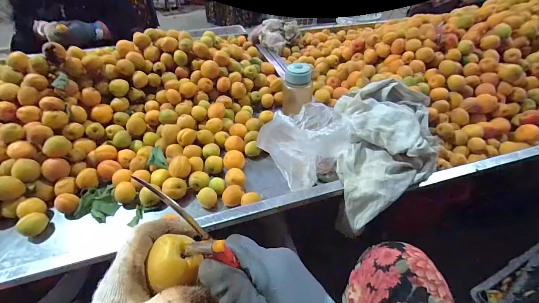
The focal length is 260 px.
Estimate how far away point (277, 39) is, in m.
1.12
